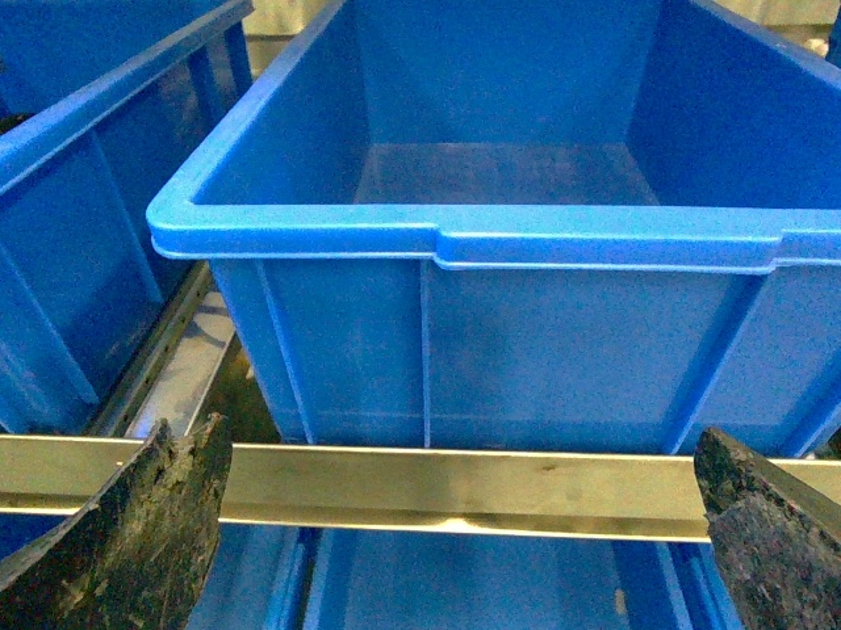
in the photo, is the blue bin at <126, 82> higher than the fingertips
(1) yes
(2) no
(1)
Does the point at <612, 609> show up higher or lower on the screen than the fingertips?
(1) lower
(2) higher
(1)
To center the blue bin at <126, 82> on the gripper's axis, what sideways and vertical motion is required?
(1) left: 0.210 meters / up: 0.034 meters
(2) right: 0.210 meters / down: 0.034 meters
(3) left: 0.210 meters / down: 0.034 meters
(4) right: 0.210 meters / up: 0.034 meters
(1)
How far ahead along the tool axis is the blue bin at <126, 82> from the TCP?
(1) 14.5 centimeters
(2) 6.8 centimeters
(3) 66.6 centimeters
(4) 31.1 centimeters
(4)
